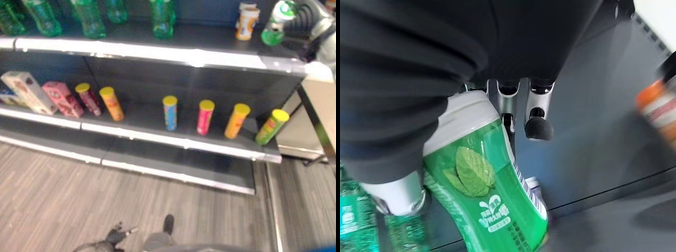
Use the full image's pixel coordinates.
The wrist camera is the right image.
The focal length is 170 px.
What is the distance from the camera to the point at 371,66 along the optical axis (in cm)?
4.4

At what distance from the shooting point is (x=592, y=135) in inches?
12.65

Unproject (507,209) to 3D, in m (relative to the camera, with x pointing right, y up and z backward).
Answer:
(0.004, -0.038, -0.084)

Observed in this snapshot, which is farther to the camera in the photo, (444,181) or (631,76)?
(631,76)

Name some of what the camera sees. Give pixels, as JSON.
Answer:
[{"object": "mint-leaf label", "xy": [490, 196]}]

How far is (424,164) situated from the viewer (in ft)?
0.26

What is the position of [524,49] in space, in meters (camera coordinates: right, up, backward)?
(0.009, 0.032, -0.062)

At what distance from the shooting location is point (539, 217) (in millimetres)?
93

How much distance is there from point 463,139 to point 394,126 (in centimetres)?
2.9

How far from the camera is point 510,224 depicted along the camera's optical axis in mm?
84

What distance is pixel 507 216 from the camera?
0.08 meters

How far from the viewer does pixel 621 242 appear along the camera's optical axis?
167 mm

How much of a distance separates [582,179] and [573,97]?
0.16m

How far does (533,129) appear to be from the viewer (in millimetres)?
135

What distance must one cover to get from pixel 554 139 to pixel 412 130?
12.55 inches

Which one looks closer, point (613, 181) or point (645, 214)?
point (645, 214)

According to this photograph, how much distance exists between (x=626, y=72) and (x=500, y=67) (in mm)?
341

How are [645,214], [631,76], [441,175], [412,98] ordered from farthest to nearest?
1. [631,76]
2. [645,214]
3. [441,175]
4. [412,98]
